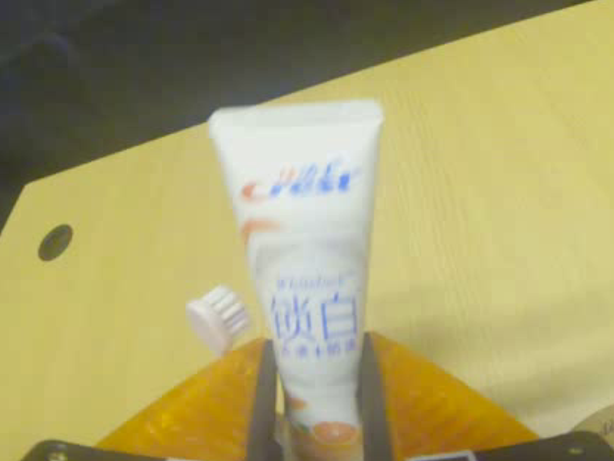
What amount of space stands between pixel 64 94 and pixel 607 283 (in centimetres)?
68.3

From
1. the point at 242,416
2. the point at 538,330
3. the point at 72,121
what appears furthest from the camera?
the point at 72,121

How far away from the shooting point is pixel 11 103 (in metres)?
0.614

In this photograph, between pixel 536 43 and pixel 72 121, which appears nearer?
pixel 536 43

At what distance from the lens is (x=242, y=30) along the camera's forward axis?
516mm

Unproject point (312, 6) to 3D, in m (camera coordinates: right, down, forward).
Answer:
(0.009, -0.280, 0.484)

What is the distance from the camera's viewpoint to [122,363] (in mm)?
381

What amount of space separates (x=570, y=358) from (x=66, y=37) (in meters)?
0.647

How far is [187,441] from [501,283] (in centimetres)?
26.6

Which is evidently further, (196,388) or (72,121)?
(72,121)

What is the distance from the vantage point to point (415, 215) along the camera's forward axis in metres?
0.389

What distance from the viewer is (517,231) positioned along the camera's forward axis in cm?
33.0

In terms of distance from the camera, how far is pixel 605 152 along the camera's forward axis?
1.078 feet

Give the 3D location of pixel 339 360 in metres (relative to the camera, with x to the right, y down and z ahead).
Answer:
(0.009, 0.039, 0.126)

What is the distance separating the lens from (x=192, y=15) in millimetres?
498

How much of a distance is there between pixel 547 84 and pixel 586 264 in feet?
0.734

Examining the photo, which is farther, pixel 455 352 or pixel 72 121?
pixel 72 121

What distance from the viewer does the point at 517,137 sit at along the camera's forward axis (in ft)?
1.266

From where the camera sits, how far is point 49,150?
709 millimetres

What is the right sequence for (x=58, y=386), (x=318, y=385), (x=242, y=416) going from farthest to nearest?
(x=58, y=386), (x=318, y=385), (x=242, y=416)

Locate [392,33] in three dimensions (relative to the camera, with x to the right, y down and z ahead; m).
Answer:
(0.101, -0.256, 0.511)

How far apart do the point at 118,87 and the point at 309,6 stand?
0.290m

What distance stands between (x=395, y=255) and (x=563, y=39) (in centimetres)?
32.9
